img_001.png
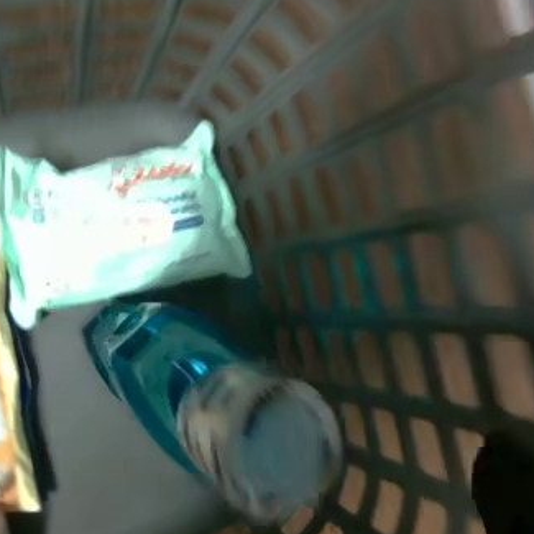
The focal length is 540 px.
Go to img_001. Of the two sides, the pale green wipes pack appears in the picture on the left.
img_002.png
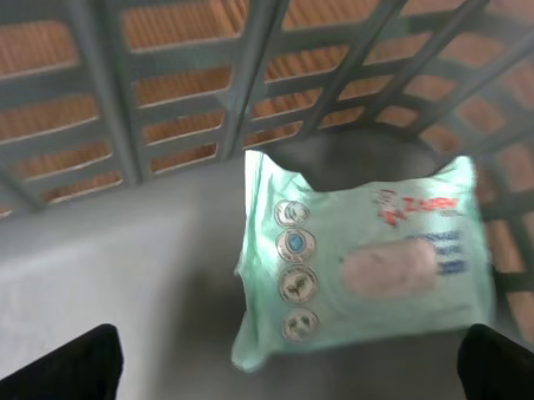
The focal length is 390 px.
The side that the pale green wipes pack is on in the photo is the right.
